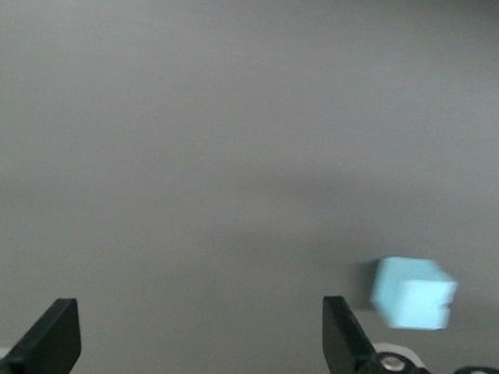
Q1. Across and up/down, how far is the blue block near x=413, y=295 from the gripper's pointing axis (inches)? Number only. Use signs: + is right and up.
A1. [+9, -5]

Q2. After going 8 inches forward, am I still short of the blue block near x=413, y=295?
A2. Yes.

